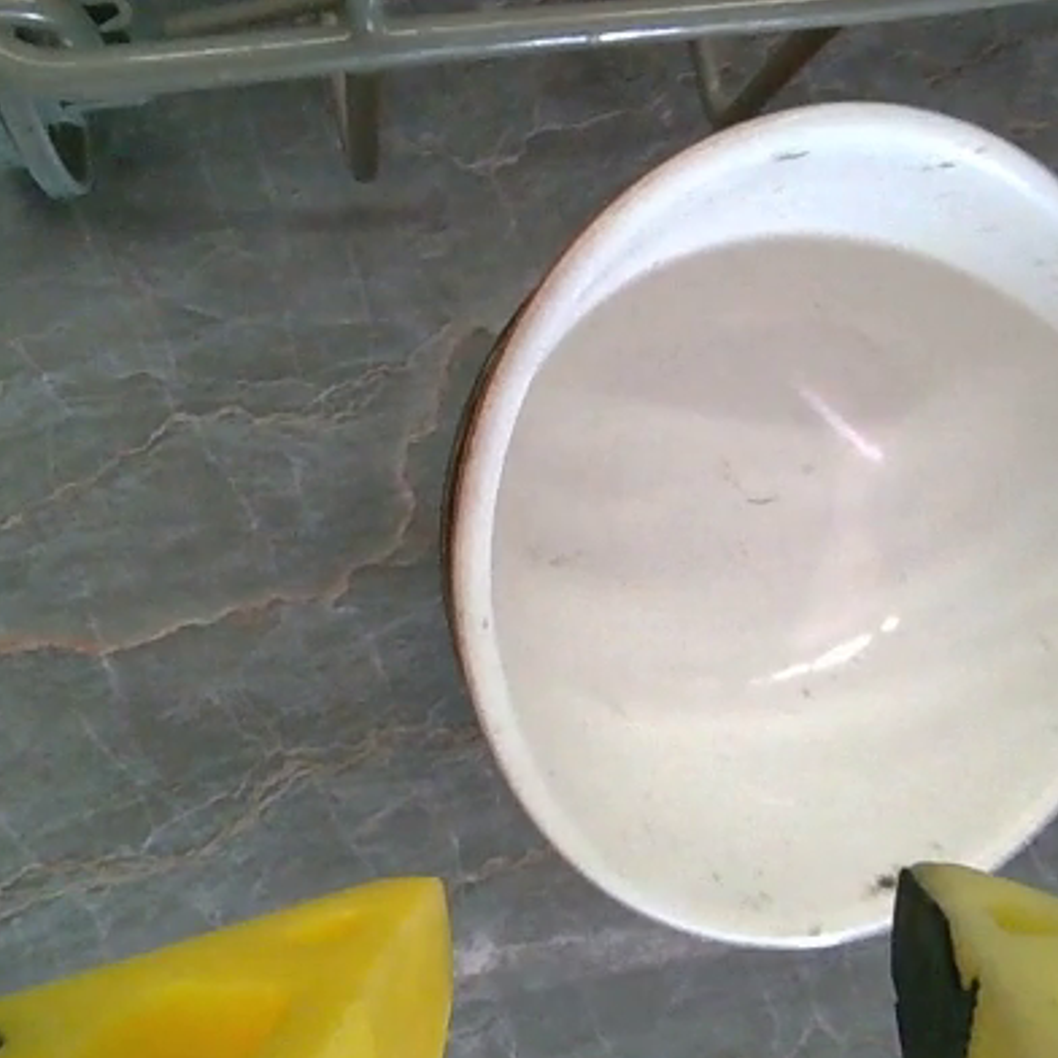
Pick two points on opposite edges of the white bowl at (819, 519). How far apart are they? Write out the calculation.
Physical span: about 11.4 cm
Opposite edges: (681, 929), (950, 120)
Span in pixels = sqrt((950 - 681)^2 + (929 - 120)^2) = 853 px
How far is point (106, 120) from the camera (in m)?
0.192
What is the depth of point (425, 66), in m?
0.205
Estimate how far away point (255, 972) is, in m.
0.073
